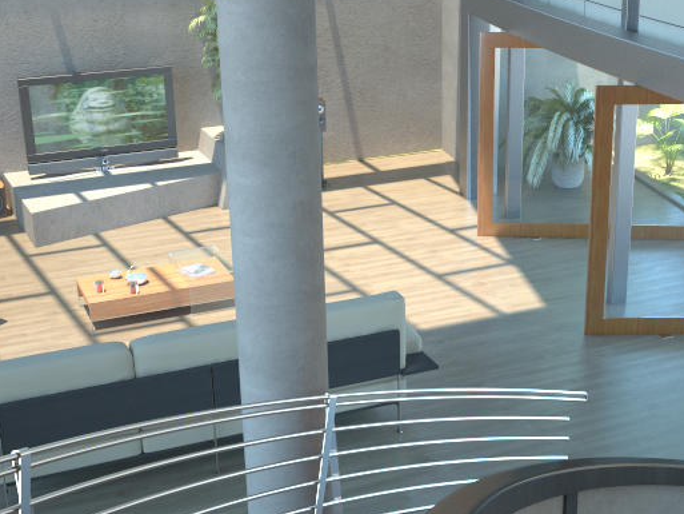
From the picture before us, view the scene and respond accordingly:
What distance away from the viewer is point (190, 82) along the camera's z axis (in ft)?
43.2

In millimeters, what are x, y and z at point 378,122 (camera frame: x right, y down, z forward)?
(434, -1613, 14160)

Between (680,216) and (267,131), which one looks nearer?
(267,131)

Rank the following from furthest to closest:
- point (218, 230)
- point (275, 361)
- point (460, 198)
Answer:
point (460, 198)
point (218, 230)
point (275, 361)

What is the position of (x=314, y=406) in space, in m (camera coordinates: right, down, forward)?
(-0.11, 0.61, 4.86)

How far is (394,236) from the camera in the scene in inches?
454

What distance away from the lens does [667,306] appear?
29.9 ft

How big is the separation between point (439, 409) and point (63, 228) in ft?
16.6

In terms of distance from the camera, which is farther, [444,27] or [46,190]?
[444,27]

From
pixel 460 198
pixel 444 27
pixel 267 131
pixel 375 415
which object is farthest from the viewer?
pixel 444 27

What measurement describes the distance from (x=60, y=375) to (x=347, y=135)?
303 inches

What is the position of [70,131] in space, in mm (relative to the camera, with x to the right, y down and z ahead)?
(-2822, -1303, 12462)

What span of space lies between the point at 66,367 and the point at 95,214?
16.8 ft

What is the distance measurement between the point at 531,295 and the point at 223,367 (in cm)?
368

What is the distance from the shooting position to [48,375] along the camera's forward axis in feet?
22.5

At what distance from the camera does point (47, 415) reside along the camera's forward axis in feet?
22.5

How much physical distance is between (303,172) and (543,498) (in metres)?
1.80

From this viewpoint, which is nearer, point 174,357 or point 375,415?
point 174,357

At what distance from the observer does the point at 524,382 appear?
845 centimetres

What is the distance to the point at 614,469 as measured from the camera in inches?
160

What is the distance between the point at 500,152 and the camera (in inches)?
441

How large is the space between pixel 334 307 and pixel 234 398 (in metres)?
0.84

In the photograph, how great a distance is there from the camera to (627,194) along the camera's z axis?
8.81 meters
